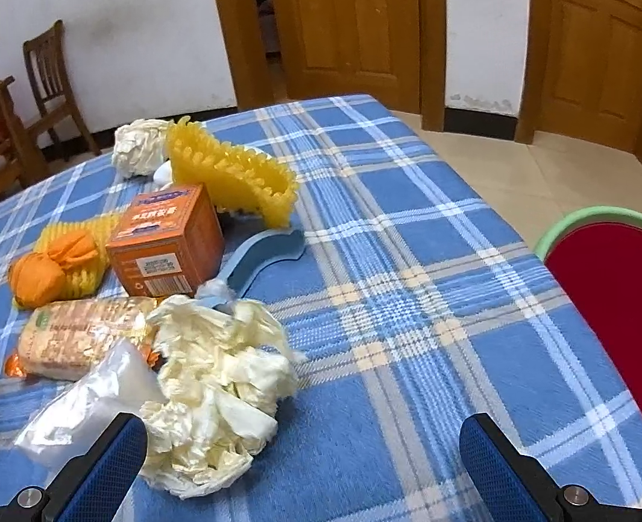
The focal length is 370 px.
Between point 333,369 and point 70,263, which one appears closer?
point 333,369

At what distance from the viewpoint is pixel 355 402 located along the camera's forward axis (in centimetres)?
13.6

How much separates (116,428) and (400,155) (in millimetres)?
263

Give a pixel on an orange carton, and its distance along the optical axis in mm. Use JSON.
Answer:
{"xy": [167, 252], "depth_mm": 159}

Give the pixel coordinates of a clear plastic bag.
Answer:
[86,409]

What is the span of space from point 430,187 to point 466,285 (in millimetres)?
93

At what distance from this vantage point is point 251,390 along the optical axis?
119 mm

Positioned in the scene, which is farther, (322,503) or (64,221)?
(64,221)

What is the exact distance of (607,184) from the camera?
1.275 metres

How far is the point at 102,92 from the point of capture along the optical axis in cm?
170.5

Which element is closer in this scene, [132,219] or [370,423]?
[370,423]

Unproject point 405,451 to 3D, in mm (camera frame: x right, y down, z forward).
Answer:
(31, 67, 119)

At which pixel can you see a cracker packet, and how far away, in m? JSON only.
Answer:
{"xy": [80, 340], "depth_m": 0.148}

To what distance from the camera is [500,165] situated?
1.368m

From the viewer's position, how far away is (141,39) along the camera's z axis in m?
1.492

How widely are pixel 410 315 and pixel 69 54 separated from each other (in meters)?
2.343

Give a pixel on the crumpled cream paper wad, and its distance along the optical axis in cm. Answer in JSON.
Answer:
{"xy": [219, 385], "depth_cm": 11.8}

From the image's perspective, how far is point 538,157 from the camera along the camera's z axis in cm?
142.3

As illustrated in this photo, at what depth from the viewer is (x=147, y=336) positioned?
6.08 inches

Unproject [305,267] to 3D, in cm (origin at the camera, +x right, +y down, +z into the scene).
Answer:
(-0.8, 0.3, 19.4)

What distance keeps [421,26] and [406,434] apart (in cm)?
179.8
